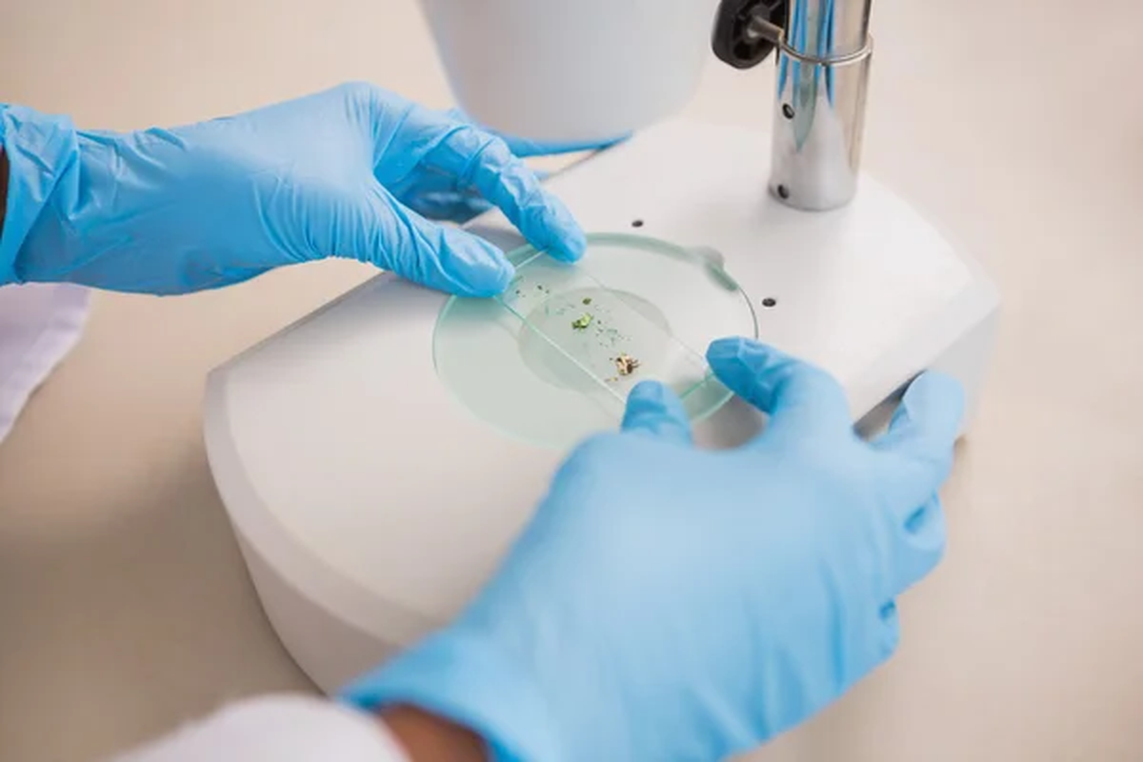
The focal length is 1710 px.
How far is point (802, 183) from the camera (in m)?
0.51
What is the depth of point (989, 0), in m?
0.66
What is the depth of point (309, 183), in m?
0.51
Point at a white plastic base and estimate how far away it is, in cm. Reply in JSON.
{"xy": [463, 490], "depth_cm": 45.5}
